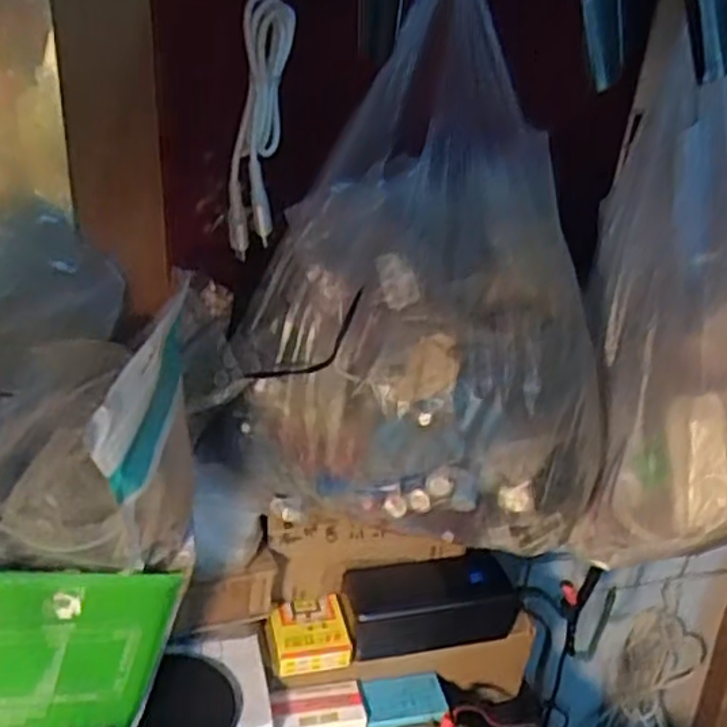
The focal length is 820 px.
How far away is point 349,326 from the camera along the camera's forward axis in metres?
0.466

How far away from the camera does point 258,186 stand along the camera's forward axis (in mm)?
488

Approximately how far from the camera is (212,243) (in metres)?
0.585

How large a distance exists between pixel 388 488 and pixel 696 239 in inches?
10.17

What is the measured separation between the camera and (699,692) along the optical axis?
3.181ft

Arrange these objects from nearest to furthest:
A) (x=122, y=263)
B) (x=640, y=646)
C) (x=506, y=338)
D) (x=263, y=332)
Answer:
(x=506, y=338) < (x=263, y=332) < (x=122, y=263) < (x=640, y=646)

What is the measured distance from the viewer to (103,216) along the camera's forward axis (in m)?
0.577

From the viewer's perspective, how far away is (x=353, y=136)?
0.503 meters

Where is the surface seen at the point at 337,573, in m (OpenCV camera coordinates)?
(-0.021, 0.165, 0.637)

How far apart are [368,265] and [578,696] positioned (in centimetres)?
68.1

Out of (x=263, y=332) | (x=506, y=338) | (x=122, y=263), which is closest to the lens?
(x=506, y=338)

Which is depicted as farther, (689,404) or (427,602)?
(427,602)

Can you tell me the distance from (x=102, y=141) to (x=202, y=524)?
265 mm

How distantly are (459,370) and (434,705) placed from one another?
298mm

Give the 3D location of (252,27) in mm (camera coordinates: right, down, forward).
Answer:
(-60, -184, 463)

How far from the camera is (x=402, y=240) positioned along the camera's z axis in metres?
0.472

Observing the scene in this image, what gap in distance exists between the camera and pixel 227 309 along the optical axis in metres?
0.590

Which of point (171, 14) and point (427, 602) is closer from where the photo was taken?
point (171, 14)

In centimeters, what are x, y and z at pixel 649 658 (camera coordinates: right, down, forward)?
(32.8, 33.9, 90.8)

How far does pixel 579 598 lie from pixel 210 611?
0.299 metres

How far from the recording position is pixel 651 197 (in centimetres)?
53.9

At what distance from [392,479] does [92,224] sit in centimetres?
27.5
